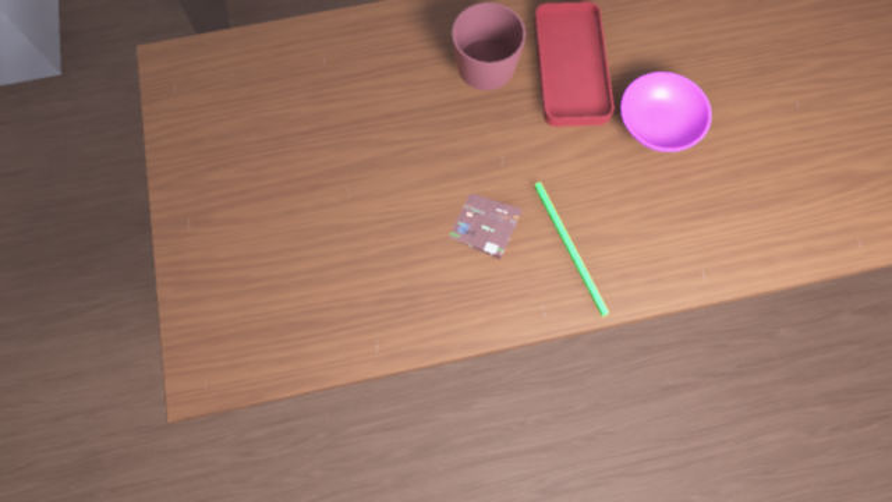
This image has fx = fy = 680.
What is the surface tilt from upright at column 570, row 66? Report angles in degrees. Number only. 90
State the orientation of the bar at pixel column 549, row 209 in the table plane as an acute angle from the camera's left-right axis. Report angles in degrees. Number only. 67
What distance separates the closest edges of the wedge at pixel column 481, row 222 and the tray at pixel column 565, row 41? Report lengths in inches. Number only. 7
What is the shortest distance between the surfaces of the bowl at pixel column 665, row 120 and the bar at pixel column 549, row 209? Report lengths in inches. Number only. 7
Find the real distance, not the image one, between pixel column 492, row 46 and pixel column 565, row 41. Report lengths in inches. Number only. 5
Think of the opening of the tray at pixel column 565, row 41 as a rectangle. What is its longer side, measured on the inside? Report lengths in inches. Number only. 9
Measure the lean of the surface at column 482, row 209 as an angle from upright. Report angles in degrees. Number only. 76
